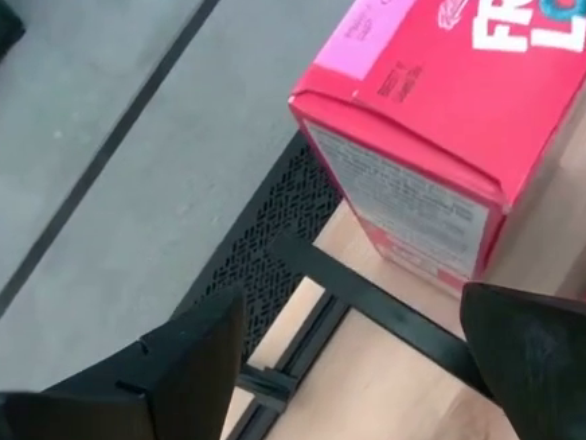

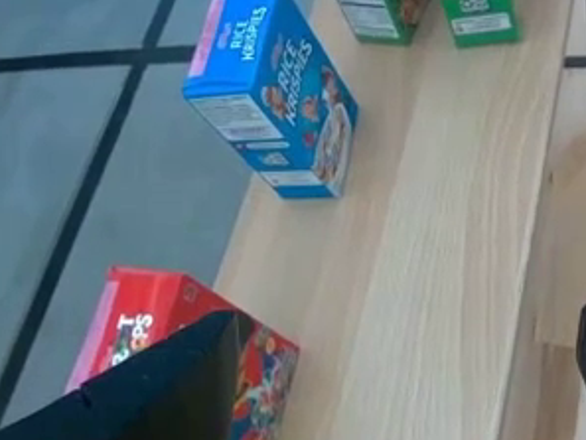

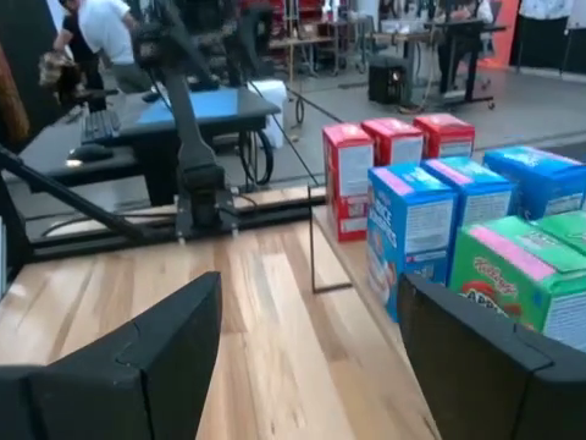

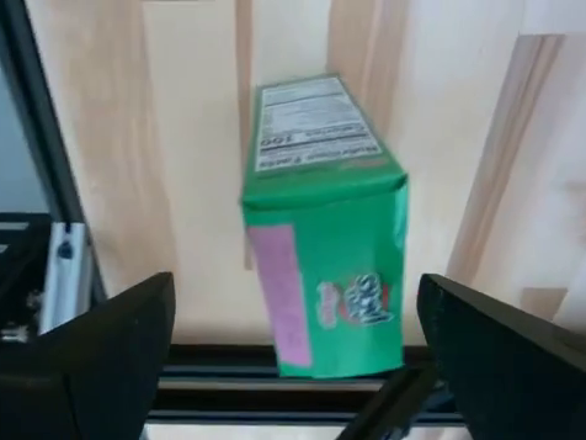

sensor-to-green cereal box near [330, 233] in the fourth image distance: 97 millimetres
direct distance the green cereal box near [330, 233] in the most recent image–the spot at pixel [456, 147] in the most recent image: 159 millimetres
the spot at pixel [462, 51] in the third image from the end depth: 424 millimetres
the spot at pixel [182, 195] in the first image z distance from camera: 1510 millimetres
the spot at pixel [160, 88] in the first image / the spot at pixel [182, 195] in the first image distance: 483 millimetres
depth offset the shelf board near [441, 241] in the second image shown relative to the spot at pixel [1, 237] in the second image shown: -1798 millimetres
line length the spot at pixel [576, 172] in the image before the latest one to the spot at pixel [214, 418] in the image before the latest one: 427 millimetres
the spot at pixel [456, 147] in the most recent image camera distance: 227 millimetres
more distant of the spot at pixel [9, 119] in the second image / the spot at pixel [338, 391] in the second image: the spot at pixel [9, 119] in the second image
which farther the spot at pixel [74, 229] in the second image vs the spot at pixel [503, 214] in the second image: the spot at pixel [74, 229] in the second image
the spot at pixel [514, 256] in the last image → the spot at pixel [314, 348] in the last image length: 209 millimetres
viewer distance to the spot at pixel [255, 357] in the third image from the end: 336 millimetres
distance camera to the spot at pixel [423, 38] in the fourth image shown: 195 millimetres
